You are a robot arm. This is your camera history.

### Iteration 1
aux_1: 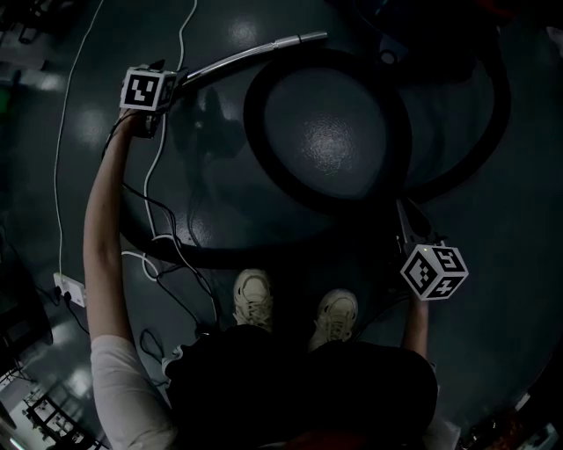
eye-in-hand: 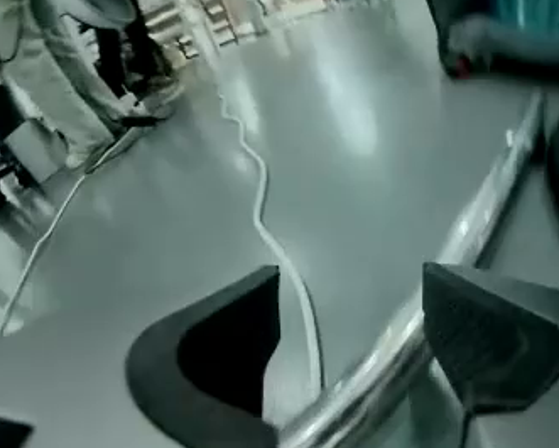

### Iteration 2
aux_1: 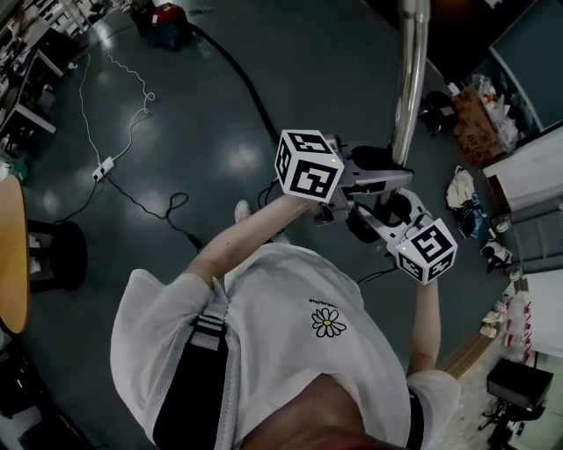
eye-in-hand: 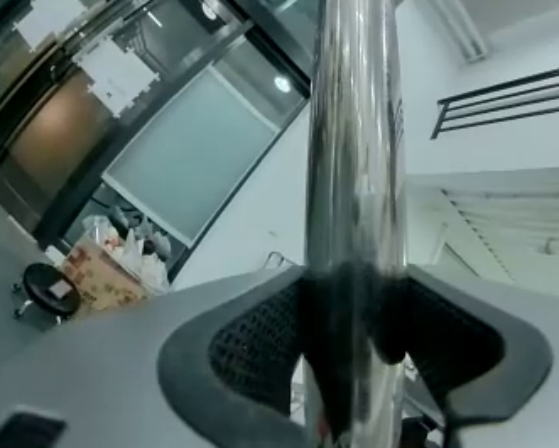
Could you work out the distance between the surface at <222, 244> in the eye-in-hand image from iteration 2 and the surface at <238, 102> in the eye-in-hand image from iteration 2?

about 122.1 cm

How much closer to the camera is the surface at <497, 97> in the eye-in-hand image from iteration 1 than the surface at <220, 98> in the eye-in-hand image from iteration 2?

183.8 cm

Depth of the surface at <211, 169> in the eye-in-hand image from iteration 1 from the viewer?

about 51.2 cm

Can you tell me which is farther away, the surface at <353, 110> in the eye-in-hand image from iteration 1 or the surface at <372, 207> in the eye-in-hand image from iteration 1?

the surface at <353, 110> in the eye-in-hand image from iteration 1

